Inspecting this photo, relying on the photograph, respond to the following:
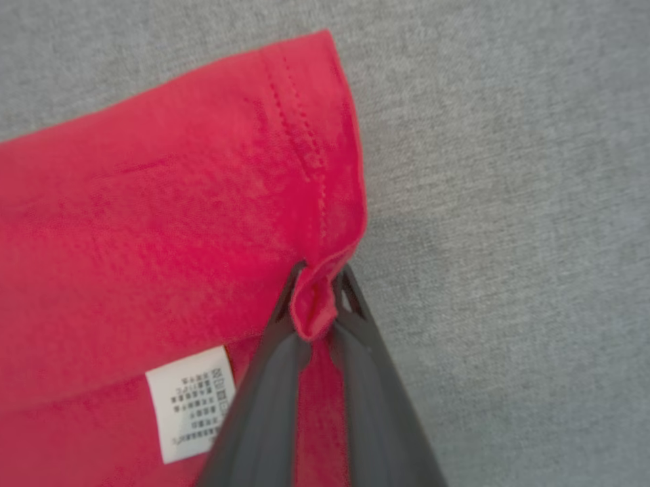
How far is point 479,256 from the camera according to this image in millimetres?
104

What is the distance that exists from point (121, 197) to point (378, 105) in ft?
0.261

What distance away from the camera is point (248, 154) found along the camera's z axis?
0.094 metres

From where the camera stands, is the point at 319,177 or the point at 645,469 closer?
the point at 319,177

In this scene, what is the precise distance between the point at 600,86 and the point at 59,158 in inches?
6.35

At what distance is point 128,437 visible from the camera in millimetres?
99

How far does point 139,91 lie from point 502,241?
4.64 inches

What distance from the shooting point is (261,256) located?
97 millimetres

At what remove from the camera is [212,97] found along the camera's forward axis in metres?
0.092

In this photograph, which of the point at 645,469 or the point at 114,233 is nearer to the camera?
the point at 114,233

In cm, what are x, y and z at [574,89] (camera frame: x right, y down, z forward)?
(7.4, -4.6, 10.1)

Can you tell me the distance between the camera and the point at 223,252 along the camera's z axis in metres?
0.097

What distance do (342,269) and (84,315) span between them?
7.8 centimetres

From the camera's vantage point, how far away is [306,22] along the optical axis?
97 mm

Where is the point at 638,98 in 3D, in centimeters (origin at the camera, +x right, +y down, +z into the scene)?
(9.5, -4.4, 10.2)

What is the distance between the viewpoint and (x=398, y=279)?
103 mm
